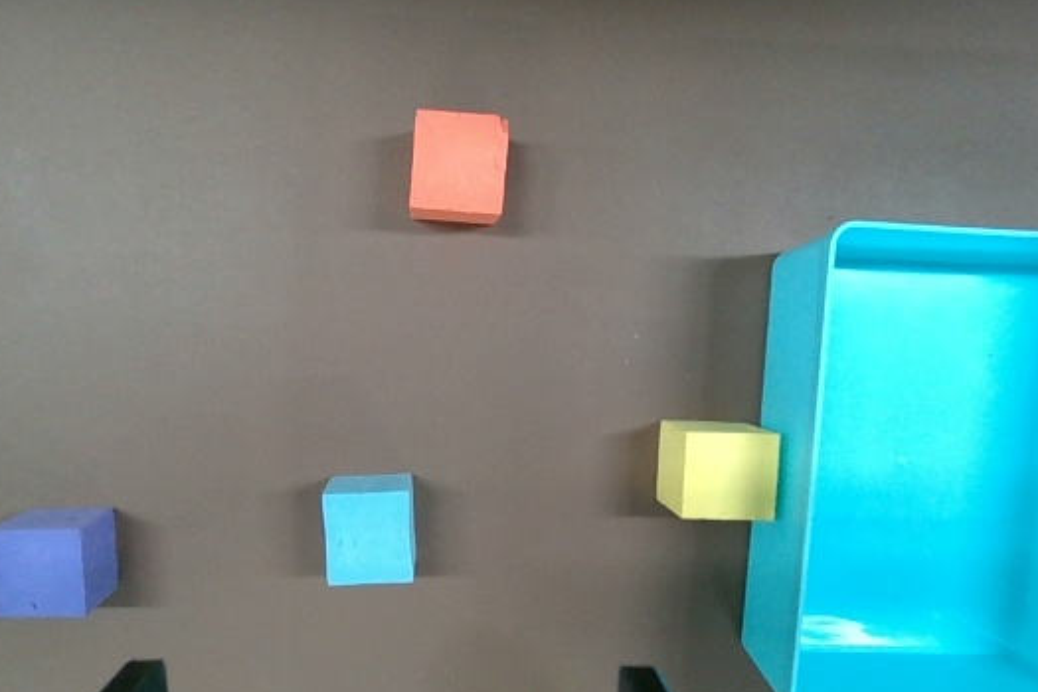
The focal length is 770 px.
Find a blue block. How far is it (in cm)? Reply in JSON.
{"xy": [52, 558], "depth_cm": 49.8}
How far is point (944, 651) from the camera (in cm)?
57.9
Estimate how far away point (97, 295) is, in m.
0.539
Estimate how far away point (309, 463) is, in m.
0.557
